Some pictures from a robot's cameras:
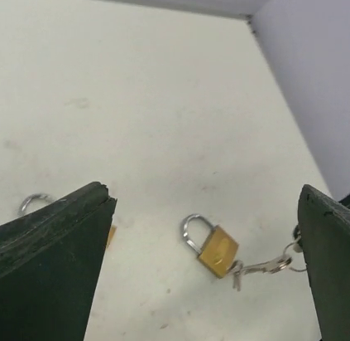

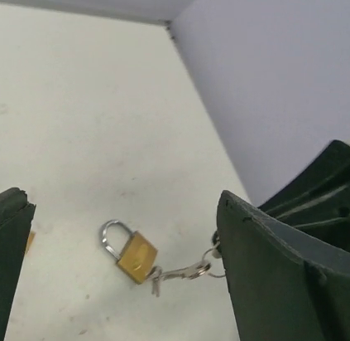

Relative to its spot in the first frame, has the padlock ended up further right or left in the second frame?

left

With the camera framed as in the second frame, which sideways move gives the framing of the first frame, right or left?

left

